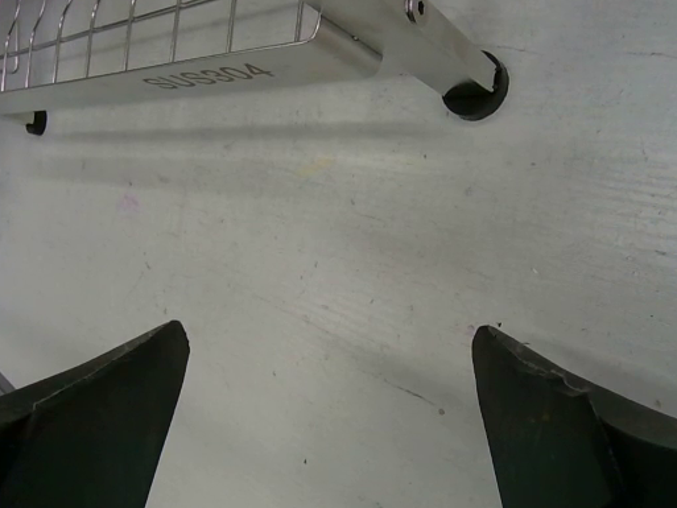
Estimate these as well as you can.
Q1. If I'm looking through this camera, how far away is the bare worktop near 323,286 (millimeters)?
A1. 236

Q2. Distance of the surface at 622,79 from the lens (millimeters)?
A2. 164

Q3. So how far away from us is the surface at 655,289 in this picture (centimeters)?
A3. 15.4

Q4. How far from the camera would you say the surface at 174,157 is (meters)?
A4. 0.313

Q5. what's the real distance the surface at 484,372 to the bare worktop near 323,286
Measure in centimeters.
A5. 11.0

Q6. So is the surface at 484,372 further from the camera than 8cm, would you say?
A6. yes

